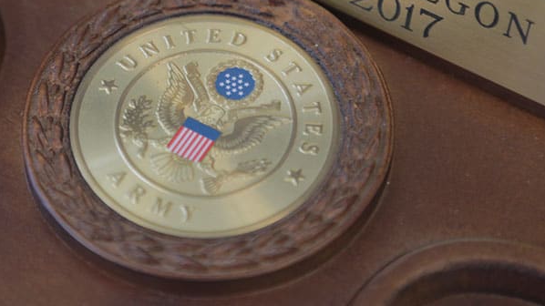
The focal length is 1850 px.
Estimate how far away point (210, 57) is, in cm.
28.9
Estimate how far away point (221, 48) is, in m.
0.290
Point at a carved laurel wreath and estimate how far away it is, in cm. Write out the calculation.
Pixel: (218, 251)
Endpoints: (26, 147), (390, 123)
Size in pixels = √((390 − 26)² + (147 − 123)²) = 365 px
Real size ≈ 5.5 cm
Distance = focal length × real size / size in pixels = 1850 × 5.5 / 365 = 27.9 cm
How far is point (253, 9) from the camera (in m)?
0.294
